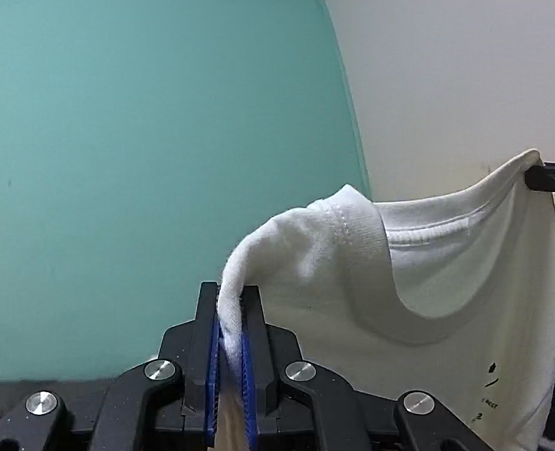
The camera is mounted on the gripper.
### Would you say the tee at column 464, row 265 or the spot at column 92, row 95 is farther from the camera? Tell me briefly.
The spot at column 92, row 95, I'd say.

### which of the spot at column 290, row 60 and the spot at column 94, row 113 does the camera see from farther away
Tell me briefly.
I think the spot at column 290, row 60.

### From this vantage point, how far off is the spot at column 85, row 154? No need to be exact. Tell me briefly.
The depth is 1143 millimeters.

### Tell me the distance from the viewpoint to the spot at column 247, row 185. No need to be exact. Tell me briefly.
1368 millimeters or so.

